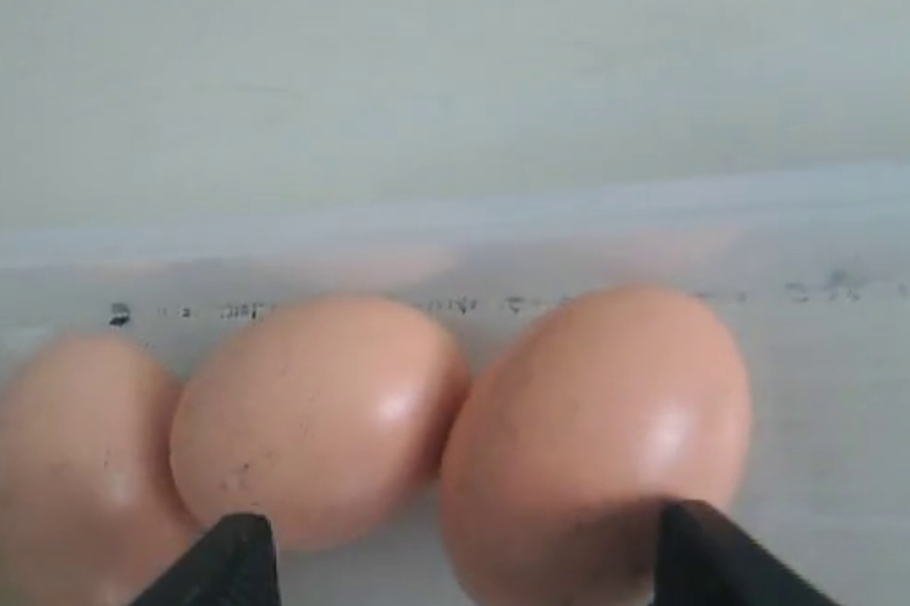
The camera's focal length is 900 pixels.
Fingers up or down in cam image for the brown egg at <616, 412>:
Up
